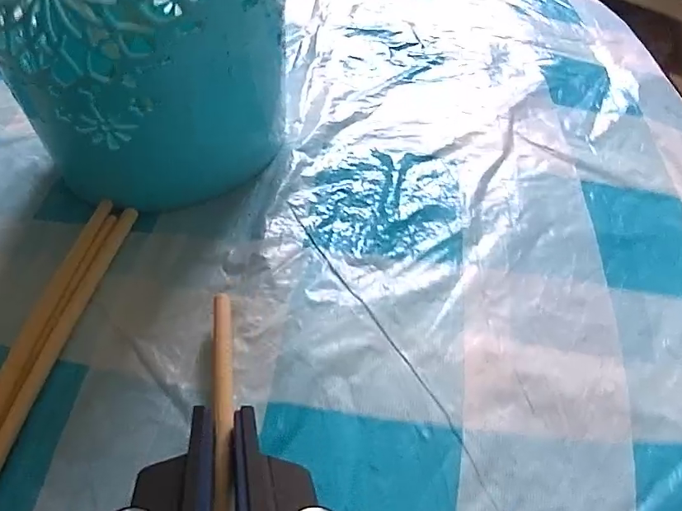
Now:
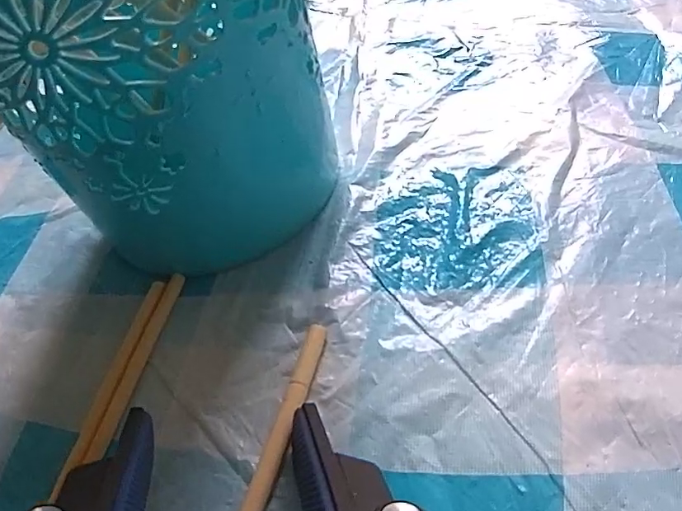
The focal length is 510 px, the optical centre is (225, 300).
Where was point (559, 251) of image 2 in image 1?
[477, 238]
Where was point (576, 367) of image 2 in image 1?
[481, 338]
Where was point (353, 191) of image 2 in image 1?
[296, 156]
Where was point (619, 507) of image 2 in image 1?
[512, 463]
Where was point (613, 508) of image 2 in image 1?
[506, 463]
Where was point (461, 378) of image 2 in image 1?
[377, 333]
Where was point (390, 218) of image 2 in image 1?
[327, 185]
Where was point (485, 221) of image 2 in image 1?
[414, 201]
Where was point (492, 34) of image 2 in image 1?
[448, 37]
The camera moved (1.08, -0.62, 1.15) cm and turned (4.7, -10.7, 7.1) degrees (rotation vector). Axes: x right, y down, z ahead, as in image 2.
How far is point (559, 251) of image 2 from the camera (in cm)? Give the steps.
Match in image 1: (477, 238)
Lens distortion: too large to triangulate
Depth by eye ≈ 13.0 cm
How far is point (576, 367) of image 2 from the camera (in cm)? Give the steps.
Match in image 1: (481, 338)
Lens distortion: too large to triangulate
Depth by eye ≈ 10.7 cm
